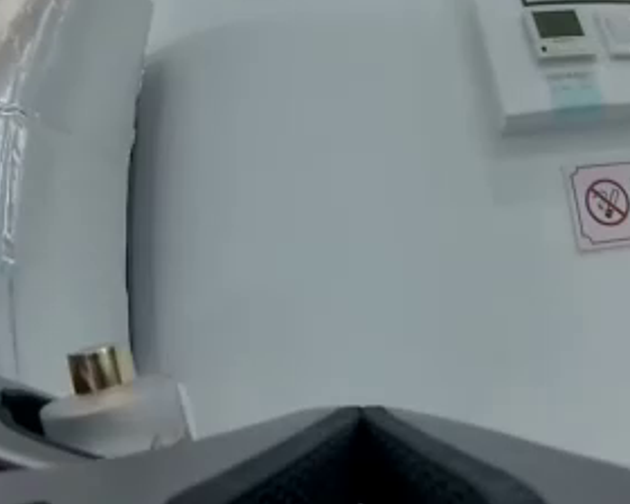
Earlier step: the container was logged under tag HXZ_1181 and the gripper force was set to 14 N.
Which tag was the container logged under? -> The container was logged under tag HXZ_1181.
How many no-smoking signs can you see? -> Just one.
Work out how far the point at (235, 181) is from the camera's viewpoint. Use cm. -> about 52.0 cm
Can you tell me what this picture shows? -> It shows a pale, plain wall with a sign and a white fixture on the right, a gold-capped container at the lower left, and dark gripper parts along the bottom.
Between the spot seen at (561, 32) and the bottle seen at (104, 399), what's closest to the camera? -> the bottle
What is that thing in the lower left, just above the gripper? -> It looks like a whitish bottle or jar with a shiny gold cap.
